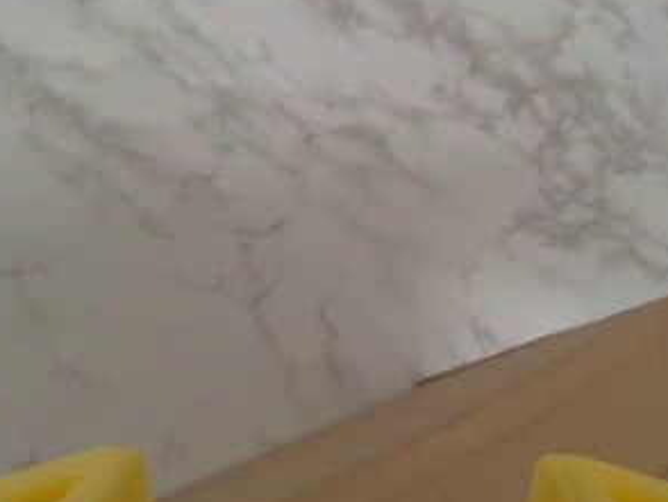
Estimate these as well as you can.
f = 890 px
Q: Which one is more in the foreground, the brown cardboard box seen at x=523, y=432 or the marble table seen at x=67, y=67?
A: That's the brown cardboard box.
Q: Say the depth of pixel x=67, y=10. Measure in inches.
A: Estimated at 14 in.
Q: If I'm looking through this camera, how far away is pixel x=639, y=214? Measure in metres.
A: Around 0.61 m.
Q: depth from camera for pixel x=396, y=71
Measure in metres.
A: 0.49 m from the camera.
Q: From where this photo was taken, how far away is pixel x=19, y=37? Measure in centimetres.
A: I'd estimate 35 cm.
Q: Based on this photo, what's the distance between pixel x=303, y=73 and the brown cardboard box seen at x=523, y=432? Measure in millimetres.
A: That's roughly 262 mm.
